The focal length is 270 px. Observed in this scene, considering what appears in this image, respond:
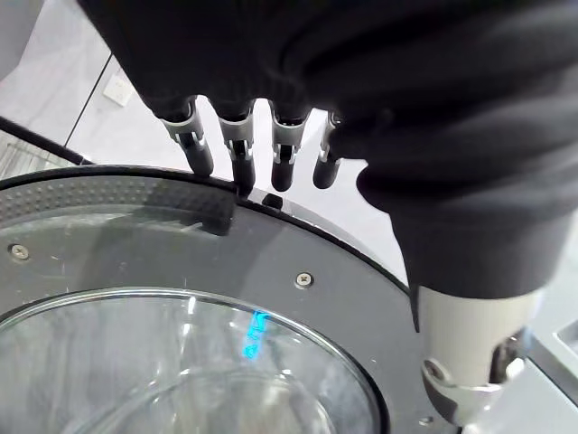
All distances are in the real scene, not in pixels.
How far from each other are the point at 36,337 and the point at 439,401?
19.6 centimetres

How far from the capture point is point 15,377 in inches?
7.06

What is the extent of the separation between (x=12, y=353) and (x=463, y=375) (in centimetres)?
23.3

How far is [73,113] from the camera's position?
1011 mm

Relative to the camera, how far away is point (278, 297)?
0.145 metres

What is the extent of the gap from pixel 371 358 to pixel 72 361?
0.576 feet

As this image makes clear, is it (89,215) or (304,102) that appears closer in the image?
(304,102)

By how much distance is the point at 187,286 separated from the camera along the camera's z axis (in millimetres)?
142

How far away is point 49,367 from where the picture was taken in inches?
6.51

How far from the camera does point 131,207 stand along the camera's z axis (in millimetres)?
123

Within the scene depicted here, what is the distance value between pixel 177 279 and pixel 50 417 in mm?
150

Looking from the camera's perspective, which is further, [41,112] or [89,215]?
[41,112]

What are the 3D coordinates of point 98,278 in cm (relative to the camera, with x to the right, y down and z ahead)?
(-9.8, 2.6, 13.6)

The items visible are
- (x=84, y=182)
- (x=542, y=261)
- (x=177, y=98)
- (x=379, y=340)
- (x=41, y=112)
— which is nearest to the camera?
(x=542, y=261)

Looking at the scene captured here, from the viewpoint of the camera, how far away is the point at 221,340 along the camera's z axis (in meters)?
0.161

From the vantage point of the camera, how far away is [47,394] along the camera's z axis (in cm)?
17.7

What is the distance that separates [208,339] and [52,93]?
4.077ft

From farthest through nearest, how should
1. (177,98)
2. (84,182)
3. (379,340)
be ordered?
(379,340) > (84,182) > (177,98)

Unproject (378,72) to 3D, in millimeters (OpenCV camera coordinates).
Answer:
(13, -24, 43)

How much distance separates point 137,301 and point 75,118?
4.047 feet

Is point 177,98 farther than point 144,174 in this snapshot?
No

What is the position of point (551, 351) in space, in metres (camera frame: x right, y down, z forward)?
(0.215, 0.105, 0.230)

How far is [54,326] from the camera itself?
0.146 metres
